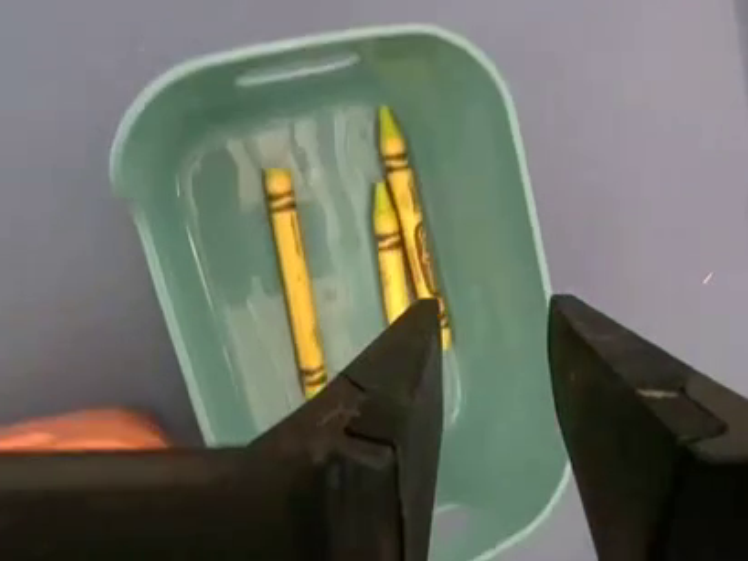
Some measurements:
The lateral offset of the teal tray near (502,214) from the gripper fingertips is 0.01 m to the right.
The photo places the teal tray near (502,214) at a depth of 0.18 m.
